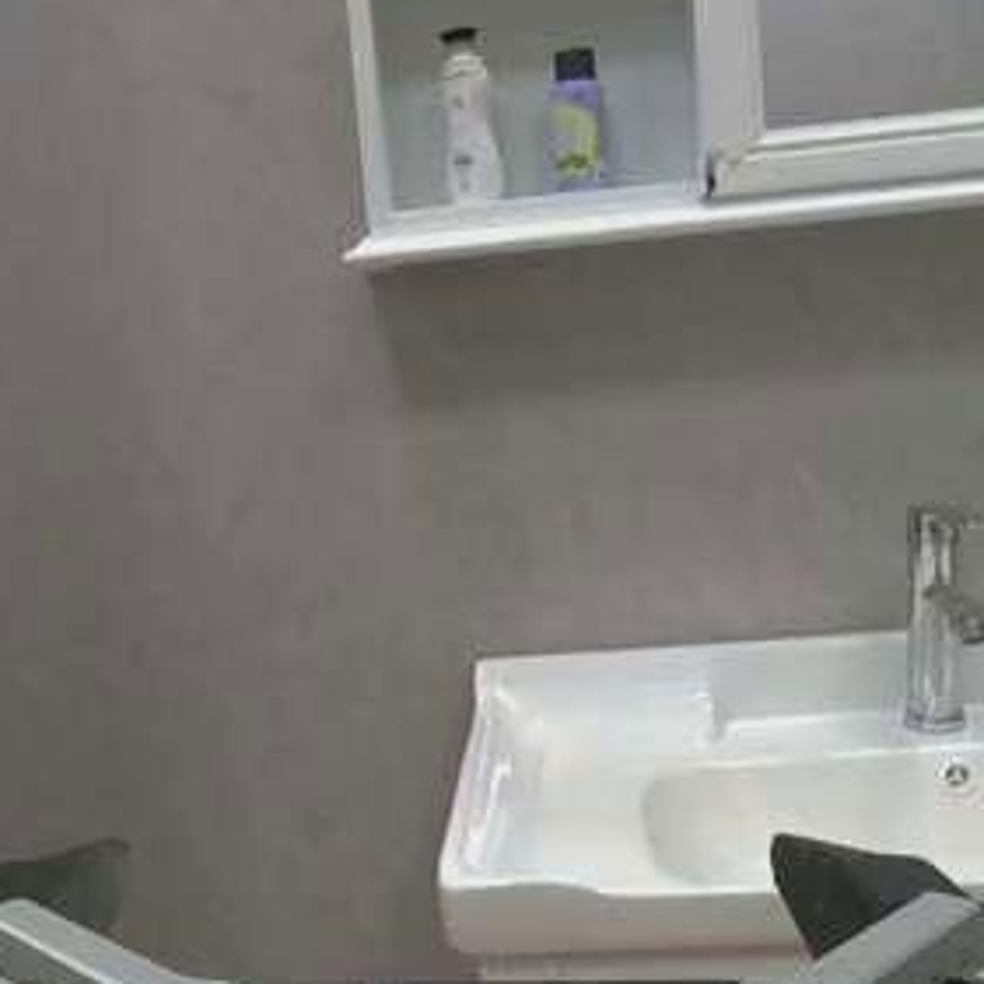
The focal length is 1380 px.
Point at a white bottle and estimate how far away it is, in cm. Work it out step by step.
Pixel: (470, 141)
Opposite edges: (466, 28), (478, 199)
Size in pixels = sqrt((478 - 466)**2 + (199 - 28)**2) = 171 px
True size ~ 14.2 cm
Distance from the camera = focal length * true size / size in pixels = 1380 * 14.2 / 171 = 114.6 cm
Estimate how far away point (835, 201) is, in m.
1.064
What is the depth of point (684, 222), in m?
1.078
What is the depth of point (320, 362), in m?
1.266
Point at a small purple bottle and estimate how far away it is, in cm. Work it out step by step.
Pixel: (572, 110)
Opposite edges: (572, 51), (579, 191)
Size in pixels = sqrt((579 - 572)**2 + (191 - 51)**2) = 140 px
True size ~ 11.5 cm
Distance from the camera = focal length * true size / size in pixels = 1380 * 11.5 / 140 = 113.4 cm
